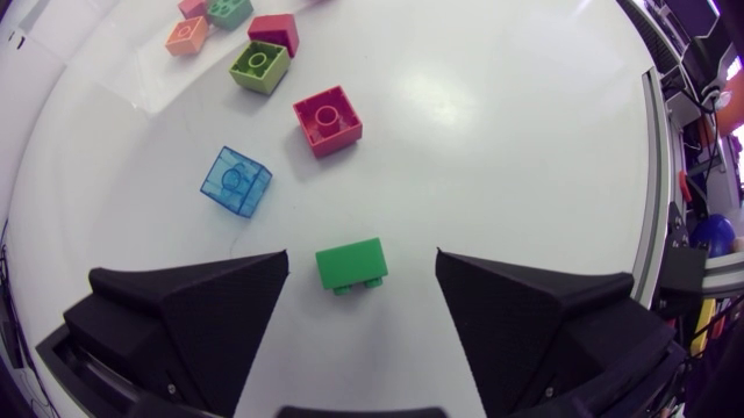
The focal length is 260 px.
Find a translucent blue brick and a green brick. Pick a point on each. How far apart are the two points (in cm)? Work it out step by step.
Translucent blue brick: pixel (236, 181), depth ≈ 14.0 cm
Green brick: pixel (352, 266), depth ≈ 12.1 cm
Offset across the image ≈ 7.9 cm
Depth offset = 14.0 - 12.1 = 1.9 cm
Straight-line distance = √(offset across the image² + depth offset²) = √(7.9² + 1.9²) = 8.1 cm
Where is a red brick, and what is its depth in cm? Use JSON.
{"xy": [328, 120], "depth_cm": 15.7}
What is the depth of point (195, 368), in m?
0.04
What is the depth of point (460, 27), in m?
0.20
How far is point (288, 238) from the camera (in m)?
0.15
